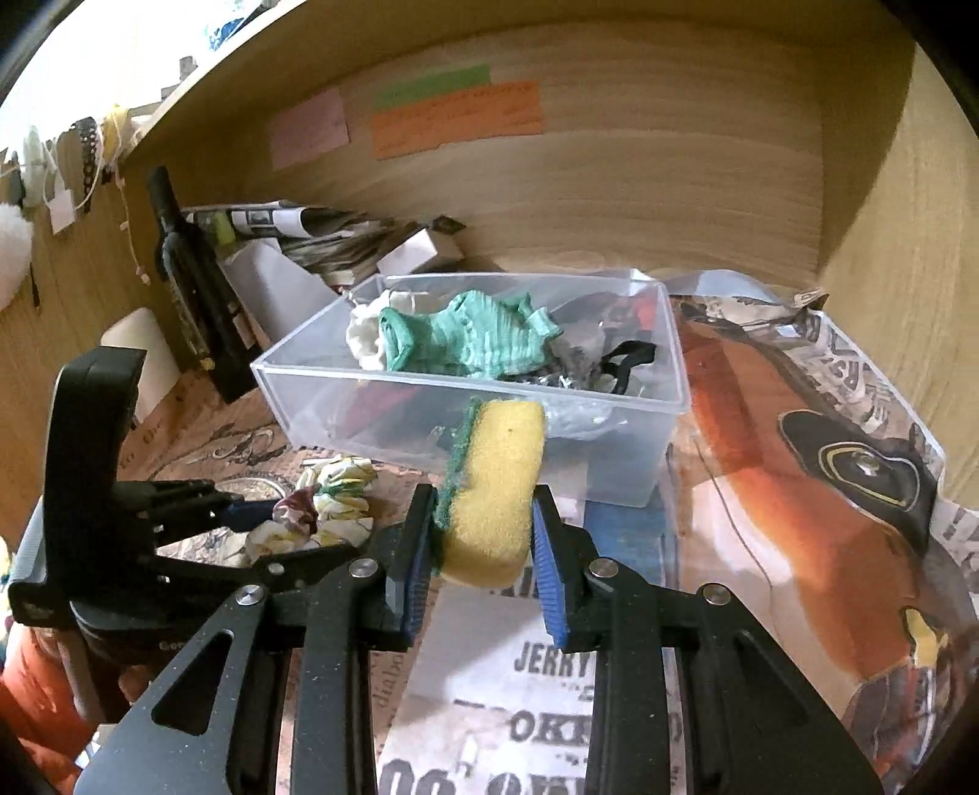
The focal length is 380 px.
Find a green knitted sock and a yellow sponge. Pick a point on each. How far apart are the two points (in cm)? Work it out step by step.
Green knitted sock: at (471, 336), depth ≈ 22.5 cm
Yellow sponge: at (497, 489), depth ≈ 11.0 cm
Difference across the image ≈ 6.8 cm
Depth difference = 22.5 − 11.0 = 11.5 cm
Distance = √(difference across the image² + depth difference²) = √(6.8² + 11.5²) = 13.4 cm
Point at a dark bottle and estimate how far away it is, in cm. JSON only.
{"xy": [190, 287], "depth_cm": 29.5}
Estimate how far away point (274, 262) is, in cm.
34.3
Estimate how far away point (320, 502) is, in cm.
19.1
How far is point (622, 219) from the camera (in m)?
0.345
